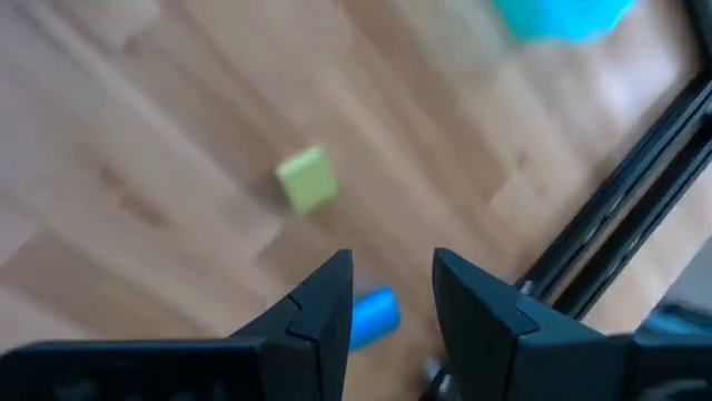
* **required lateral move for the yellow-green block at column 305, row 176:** left
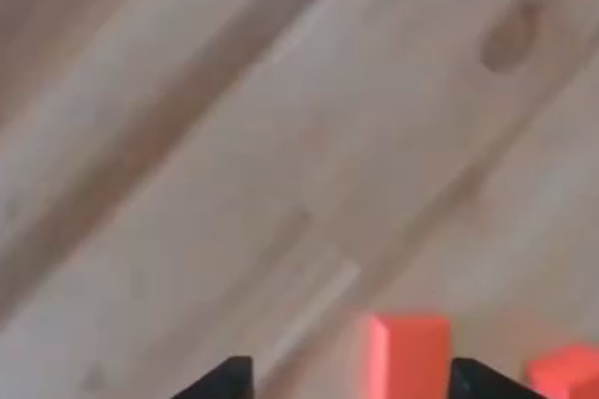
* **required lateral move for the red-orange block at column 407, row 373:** right
